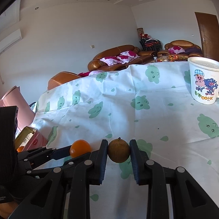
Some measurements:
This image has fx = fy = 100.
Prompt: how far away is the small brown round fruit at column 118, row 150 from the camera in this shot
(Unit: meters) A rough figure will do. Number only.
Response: 0.10

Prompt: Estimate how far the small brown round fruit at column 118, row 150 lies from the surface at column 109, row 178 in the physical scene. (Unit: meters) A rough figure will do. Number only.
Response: 0.06

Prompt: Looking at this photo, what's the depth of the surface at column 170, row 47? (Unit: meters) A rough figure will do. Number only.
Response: 2.66

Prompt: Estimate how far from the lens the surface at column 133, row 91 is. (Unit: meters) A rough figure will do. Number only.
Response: 0.30

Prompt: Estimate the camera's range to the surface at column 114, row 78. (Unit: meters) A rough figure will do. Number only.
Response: 0.33

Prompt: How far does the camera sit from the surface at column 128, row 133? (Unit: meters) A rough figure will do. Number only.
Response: 0.18

